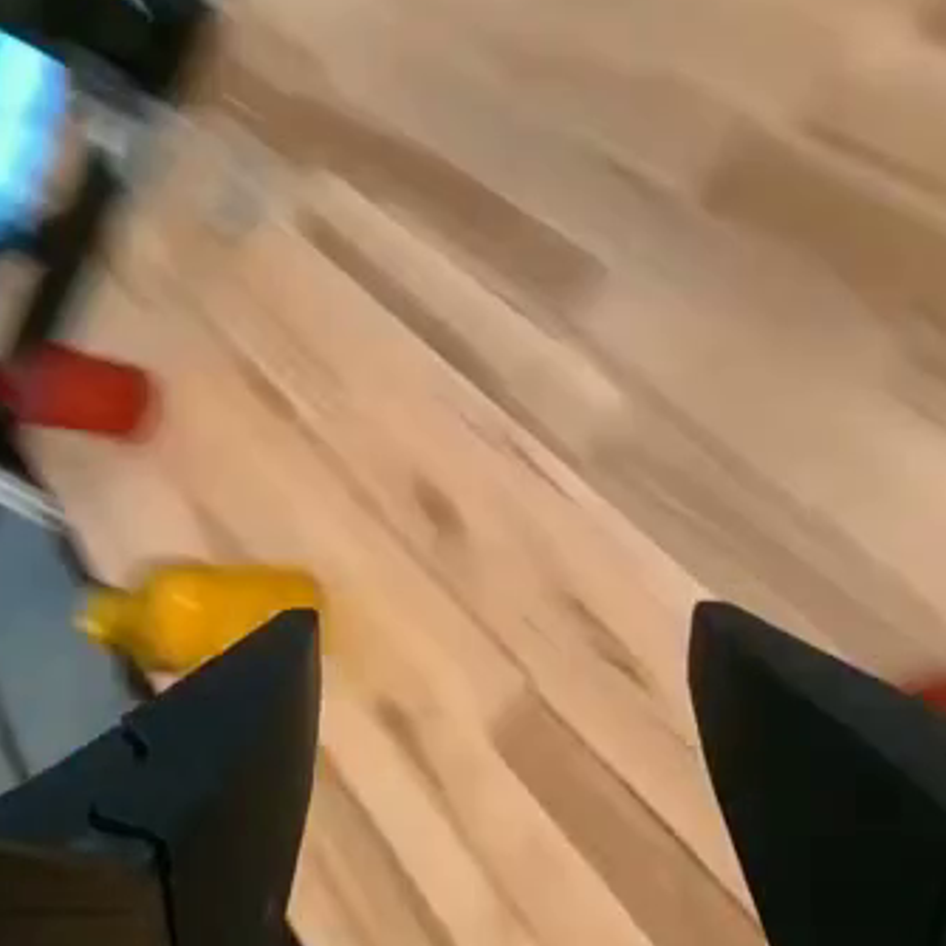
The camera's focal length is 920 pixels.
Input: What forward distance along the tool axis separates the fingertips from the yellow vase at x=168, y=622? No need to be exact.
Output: The yellow vase at x=168, y=622 is 32cm ahead.
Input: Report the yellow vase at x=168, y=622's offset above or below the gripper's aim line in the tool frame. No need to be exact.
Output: It's 18cm down.
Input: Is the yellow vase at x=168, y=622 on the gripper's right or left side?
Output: The yellow vase at x=168, y=622? left.
